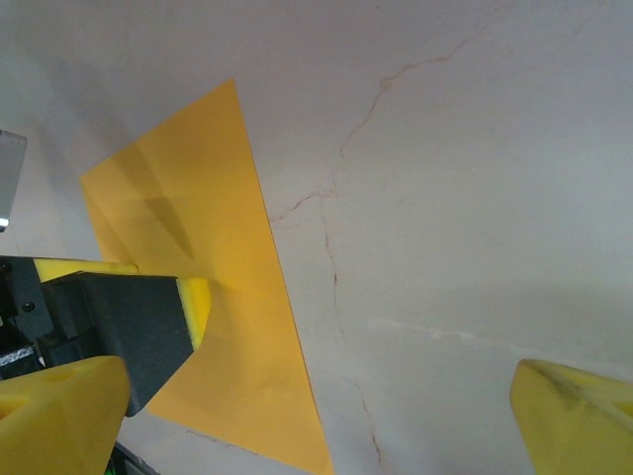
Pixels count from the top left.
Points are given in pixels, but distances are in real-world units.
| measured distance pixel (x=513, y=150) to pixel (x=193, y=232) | 16.5 centimetres |
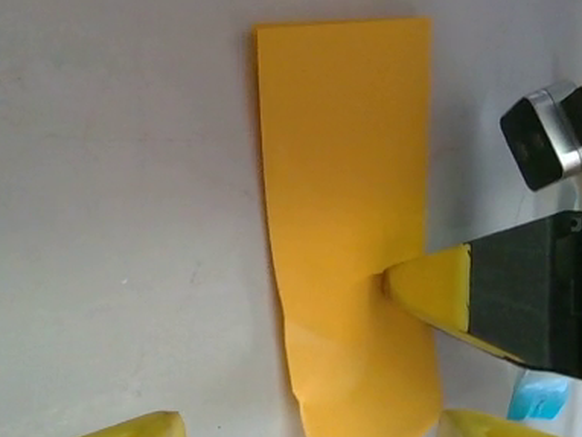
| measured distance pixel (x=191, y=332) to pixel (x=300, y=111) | 8.8 centimetres |
